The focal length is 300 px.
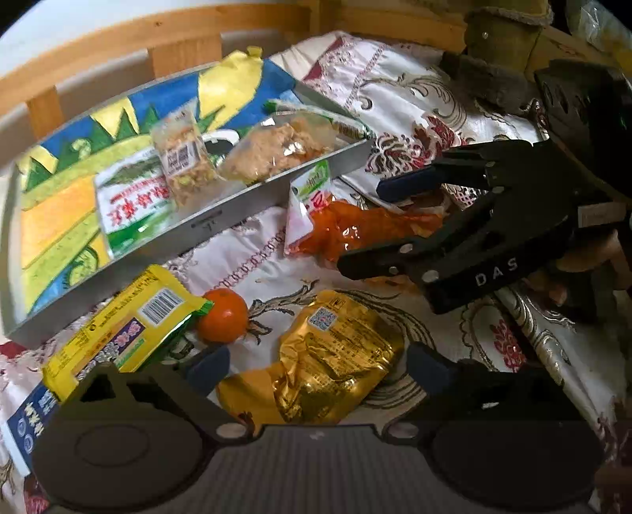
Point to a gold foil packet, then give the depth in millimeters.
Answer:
[336,356], 149 millimeters

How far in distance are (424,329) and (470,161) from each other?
118 millimetres

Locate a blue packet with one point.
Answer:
(31,419)

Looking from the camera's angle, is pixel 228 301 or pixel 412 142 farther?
pixel 412 142

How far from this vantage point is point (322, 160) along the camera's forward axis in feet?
0.707

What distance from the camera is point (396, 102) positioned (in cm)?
28.2

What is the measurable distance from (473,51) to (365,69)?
0.147 m

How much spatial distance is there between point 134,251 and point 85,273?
0.221ft

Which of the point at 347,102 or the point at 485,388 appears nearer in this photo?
the point at 485,388

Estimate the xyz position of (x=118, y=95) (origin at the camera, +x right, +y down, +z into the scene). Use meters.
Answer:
(-0.276, -0.248, 0.278)

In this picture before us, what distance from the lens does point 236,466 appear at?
0.147ft

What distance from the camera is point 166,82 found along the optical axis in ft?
0.902

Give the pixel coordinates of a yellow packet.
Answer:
(122, 328)

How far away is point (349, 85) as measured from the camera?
1.019 feet

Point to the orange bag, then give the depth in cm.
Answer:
(355, 227), 20.3 cm

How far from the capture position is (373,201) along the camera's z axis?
238mm

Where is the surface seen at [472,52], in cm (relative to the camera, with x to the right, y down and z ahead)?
(18.4, -26.6, 23.7)

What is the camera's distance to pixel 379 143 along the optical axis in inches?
10.92

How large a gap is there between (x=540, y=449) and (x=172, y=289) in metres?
0.181

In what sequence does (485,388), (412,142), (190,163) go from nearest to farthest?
(485,388)
(190,163)
(412,142)

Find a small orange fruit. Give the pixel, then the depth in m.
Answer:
(221, 315), 0.160 m

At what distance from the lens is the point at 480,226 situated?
0.125 metres
